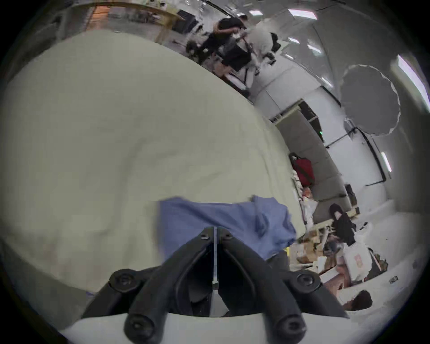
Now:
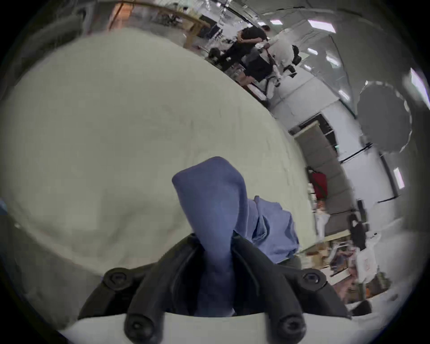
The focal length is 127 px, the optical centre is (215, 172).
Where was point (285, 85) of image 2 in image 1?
[265, 73]
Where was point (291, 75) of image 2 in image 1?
[271, 63]
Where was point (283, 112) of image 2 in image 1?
[264, 100]
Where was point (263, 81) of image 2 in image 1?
[242, 70]
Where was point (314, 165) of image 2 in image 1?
[297, 151]
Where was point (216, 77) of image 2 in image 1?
[185, 65]
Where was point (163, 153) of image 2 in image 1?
[104, 150]
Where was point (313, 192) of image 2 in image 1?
[298, 179]
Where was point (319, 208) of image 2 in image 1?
[305, 195]
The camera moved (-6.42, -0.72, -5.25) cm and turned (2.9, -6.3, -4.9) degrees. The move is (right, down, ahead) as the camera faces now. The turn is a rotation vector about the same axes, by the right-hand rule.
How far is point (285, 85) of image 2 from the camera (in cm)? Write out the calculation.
In image 1: (265, 73)
Lens distortion: too large to triangulate
Depth by eye ~ 277.0 cm
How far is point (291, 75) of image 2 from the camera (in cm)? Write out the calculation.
In image 1: (271, 63)
Lens distortion: too large to triangulate
Depth by eye ~ 167.2 cm
